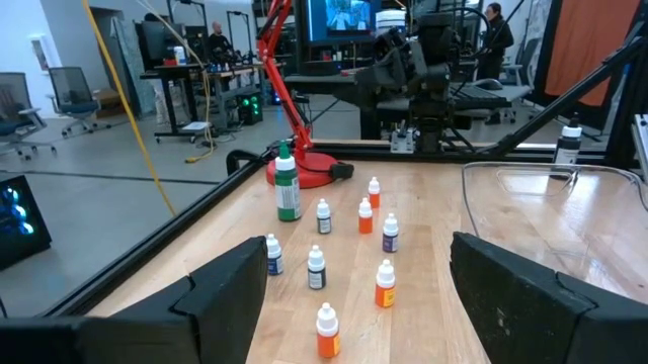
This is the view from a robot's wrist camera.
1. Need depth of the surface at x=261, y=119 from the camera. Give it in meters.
4.7
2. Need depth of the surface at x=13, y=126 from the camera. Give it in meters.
3.6
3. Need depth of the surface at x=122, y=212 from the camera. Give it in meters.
2.3
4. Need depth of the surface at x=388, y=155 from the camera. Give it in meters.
0.7
